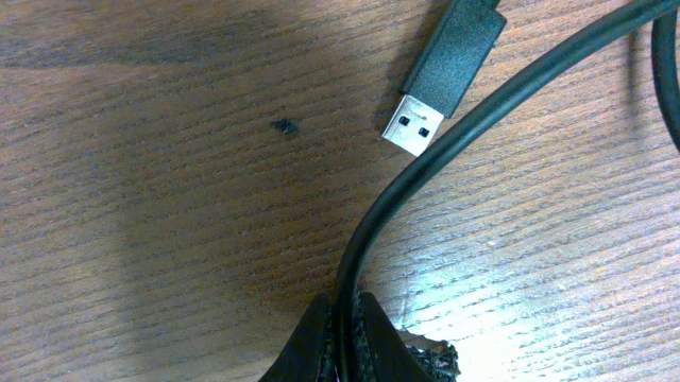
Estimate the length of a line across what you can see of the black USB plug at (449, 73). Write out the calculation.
True size ≈ 1.5 cm
Edge pixels: (419, 56), (469, 85)
Apparent size = √((469 − 419)² + (85 − 56)²) = 58 px
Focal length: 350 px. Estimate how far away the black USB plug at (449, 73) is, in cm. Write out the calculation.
Distance from the camera = focal length × true size / apparent size = 350 × 1.5 / 58 = 9.1 cm
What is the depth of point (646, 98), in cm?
9.7
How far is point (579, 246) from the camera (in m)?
0.101
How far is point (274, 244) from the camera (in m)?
0.094
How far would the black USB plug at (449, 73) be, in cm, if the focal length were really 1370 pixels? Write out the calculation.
Distance from the camera = focal length × true size / apparent size = 1370 × 1.5 / 58 = 35.4 cm
